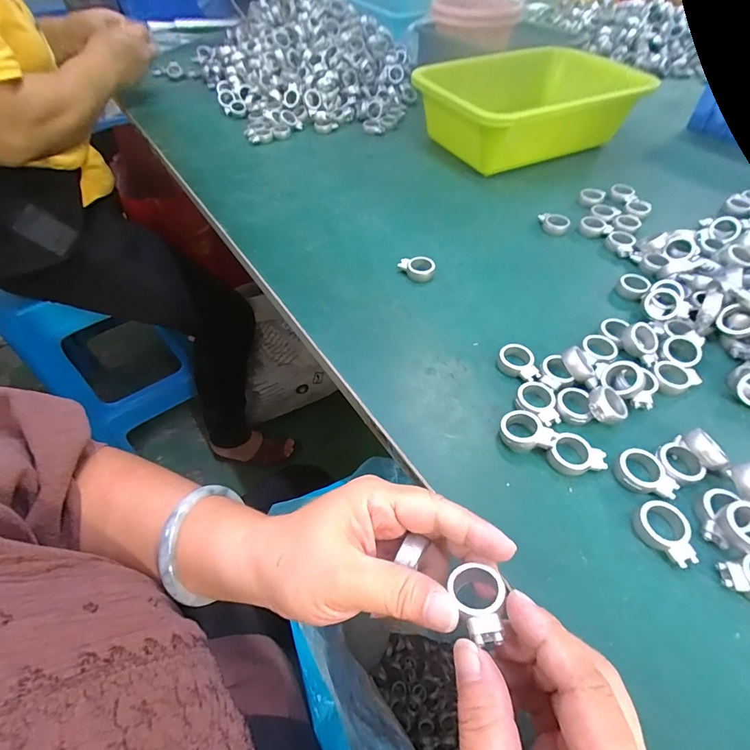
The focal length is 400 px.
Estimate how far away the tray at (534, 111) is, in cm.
53.8
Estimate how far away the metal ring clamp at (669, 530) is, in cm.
21.9
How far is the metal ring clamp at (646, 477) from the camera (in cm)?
24.0
